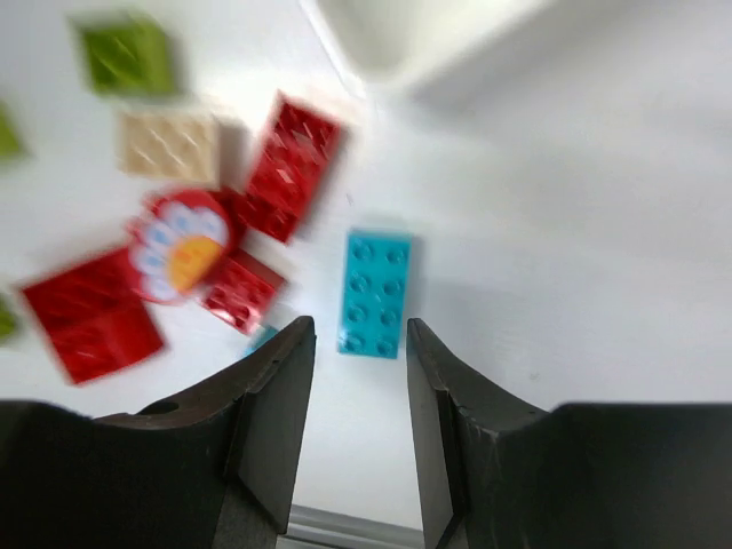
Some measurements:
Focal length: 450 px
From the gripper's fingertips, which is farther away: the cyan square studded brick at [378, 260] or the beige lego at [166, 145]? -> beige lego
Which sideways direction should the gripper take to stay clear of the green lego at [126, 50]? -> right
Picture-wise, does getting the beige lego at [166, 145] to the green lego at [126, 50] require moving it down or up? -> up
